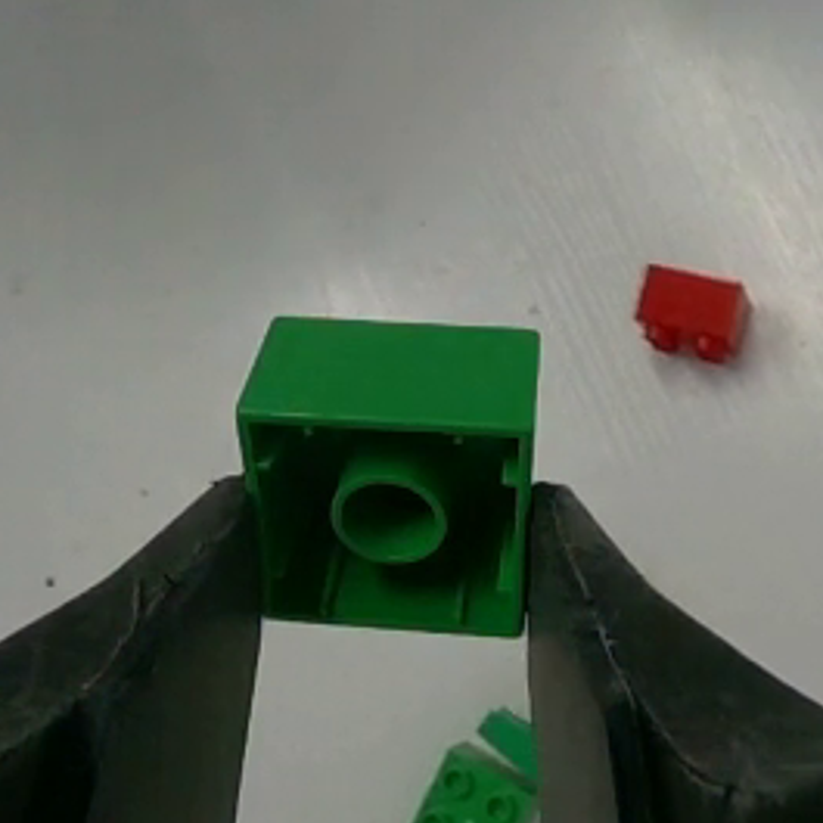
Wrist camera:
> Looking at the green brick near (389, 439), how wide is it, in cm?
Approx. 3.1 cm.
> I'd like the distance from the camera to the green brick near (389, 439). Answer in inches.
Approx. 5.3 in.
